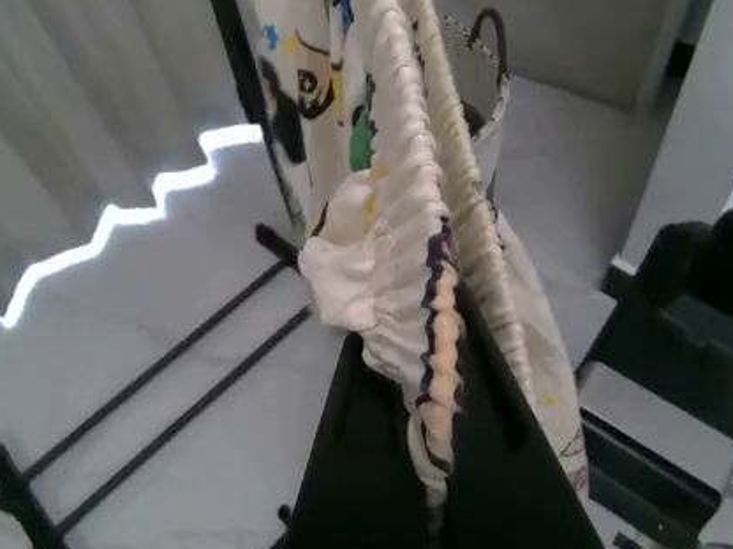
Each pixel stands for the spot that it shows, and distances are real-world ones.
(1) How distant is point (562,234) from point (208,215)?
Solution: 0.87 m
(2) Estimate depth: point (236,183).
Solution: 1.51 m
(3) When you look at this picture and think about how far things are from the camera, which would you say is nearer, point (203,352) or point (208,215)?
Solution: point (203,352)
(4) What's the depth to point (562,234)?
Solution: 1.31 m
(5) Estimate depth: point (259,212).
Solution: 1.45 m
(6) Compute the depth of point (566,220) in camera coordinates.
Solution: 1.33 m
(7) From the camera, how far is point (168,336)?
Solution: 1.25 m
